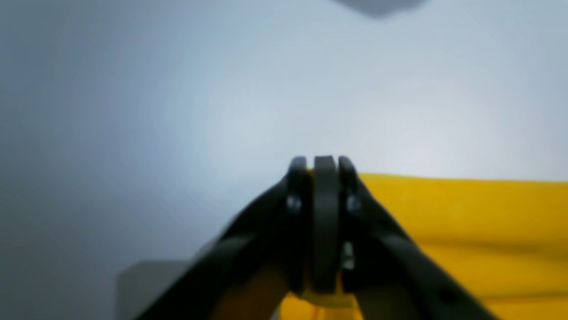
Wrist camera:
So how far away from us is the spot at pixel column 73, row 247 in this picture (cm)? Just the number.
22.3
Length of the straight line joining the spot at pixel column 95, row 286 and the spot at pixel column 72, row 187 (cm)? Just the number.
6.9
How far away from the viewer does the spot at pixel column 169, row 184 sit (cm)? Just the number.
22.2
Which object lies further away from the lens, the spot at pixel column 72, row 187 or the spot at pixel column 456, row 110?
spot at pixel column 72, row 187
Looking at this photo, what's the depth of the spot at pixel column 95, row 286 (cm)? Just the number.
21.6
